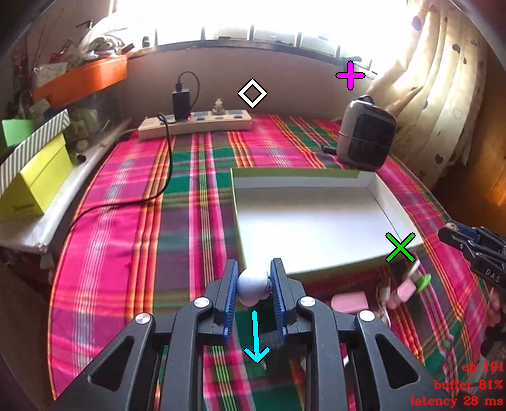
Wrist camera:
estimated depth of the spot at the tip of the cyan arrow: 13.0 cm
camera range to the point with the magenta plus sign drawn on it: 46.1 cm
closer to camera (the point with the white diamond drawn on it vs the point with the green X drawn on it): the point with the green X drawn on it
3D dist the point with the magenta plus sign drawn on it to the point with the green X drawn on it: 57.2 cm
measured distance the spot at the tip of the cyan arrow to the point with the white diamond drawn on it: 60.7 cm
